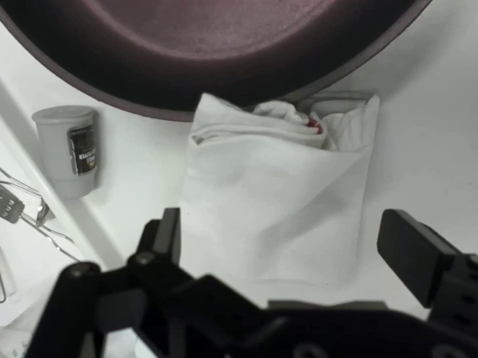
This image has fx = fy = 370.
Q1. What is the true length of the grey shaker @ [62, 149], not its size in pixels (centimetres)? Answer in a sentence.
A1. End to end, the grey shaker @ [62, 149] spans about 7.6 cm.

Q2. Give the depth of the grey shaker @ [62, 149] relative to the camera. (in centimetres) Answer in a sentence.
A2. Looking through the camera, the grey shaker @ [62, 149] is about 28.3 cm away.

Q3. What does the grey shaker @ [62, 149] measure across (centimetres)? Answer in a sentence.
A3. A gripper closing on the grey shaker @ [62, 149] needs an opening of about 4.4 cm.

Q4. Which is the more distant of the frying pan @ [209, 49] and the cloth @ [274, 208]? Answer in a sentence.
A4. Of the frying pan @ [209, 49] and the cloth @ [274, 208], the one with the larger depth is the frying pan.

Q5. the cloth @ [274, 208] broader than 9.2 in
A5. no

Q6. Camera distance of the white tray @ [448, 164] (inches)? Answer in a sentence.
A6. From where the picture was taken, the white tray @ [448, 164] is about 10.1 in away.

